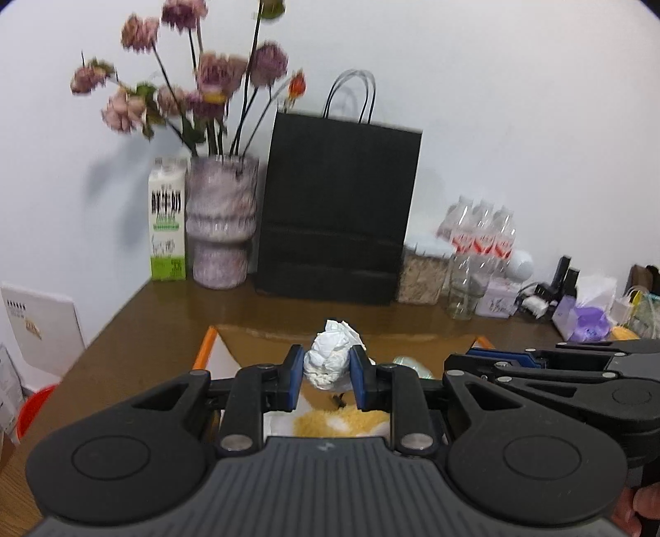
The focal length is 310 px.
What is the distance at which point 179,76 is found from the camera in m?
0.488

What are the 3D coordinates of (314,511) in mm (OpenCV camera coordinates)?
(-2, 39, 40)

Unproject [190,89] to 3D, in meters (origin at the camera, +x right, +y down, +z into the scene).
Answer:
(-0.281, -0.382, 0.501)

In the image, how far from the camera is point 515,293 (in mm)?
578

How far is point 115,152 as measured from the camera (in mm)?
535

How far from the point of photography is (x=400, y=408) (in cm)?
7.4

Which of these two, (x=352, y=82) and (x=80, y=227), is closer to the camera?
(x=352, y=82)

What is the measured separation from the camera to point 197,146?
488 mm

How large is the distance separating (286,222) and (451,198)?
37.2cm

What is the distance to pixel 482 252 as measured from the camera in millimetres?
625

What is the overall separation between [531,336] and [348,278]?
0.400m

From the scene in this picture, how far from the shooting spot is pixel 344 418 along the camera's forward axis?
0.243 m

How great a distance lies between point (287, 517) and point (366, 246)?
51.7 cm

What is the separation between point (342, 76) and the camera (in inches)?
20.45

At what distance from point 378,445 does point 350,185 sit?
48.6 cm

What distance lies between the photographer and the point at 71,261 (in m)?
0.618

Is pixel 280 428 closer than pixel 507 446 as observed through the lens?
No

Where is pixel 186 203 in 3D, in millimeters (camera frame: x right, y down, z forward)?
(-260, -134, 514)

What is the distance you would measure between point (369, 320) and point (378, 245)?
133mm

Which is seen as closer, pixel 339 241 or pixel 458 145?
pixel 339 241

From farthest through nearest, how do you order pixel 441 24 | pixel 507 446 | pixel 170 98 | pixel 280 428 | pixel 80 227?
pixel 80 227
pixel 441 24
pixel 170 98
pixel 280 428
pixel 507 446

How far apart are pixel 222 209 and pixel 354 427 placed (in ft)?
1.312

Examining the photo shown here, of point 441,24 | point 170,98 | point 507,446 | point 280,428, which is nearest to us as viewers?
point 507,446
